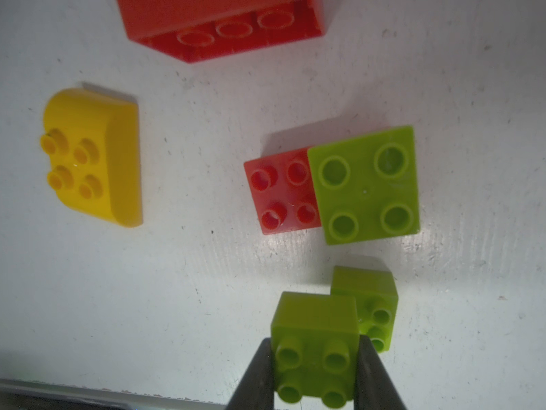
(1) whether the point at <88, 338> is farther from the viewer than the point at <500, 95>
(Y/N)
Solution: Y.
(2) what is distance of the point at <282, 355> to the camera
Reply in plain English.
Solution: The range from the camera to the point at <282, 355> is 79 millimeters.
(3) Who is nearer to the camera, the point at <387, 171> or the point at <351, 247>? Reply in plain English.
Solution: Between the point at <351, 247> and the point at <387, 171>, the nearer to the camera turns out to be the point at <387, 171>.
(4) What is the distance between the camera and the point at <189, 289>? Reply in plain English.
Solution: In this image, the depth of the point at <189, 289> is roughly 152 millimeters.
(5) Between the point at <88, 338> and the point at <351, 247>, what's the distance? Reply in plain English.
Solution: Going straight from the point at <88, 338> to the point at <351, 247> covers 214 millimeters.
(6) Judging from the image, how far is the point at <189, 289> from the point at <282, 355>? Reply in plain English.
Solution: Taking depth into account, the point at <189, 289> and the point at <282, 355> are 92 millimeters apart.
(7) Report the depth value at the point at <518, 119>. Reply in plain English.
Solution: The distance from the camera to the point at <518, 119> is 80 millimeters.
